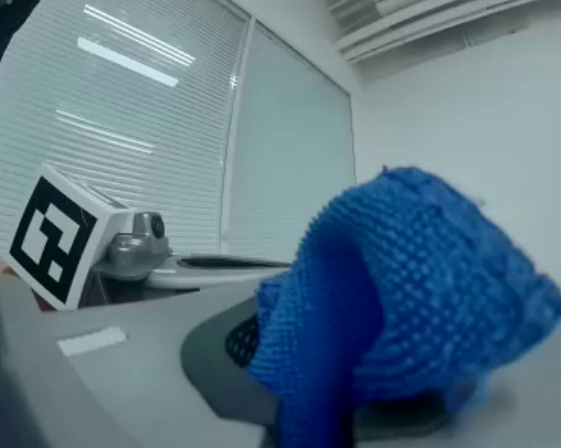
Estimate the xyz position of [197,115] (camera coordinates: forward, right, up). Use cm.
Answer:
(89.8, -36.7, 43.0)

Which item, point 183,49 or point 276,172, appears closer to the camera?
point 183,49

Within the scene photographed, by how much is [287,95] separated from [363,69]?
3.886ft

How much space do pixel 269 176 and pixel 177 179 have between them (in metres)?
0.453

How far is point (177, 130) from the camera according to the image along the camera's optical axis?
855mm

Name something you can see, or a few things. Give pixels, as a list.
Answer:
- cloth (400, 290)

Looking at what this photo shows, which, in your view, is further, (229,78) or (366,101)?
(366,101)

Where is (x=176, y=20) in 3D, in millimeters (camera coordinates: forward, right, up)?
(756, -527, 831)

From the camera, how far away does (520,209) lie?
3.280 ft

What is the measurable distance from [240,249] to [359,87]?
5.717 feet

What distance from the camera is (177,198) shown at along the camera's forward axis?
884mm

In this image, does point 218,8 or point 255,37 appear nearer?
point 218,8

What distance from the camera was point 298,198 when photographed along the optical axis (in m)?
1.309

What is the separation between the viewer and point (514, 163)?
990mm

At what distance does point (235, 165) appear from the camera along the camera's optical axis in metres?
1.040

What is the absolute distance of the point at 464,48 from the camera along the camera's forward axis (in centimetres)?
108.7

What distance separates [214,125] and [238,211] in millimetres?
387

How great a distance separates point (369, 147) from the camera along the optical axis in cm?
173.2
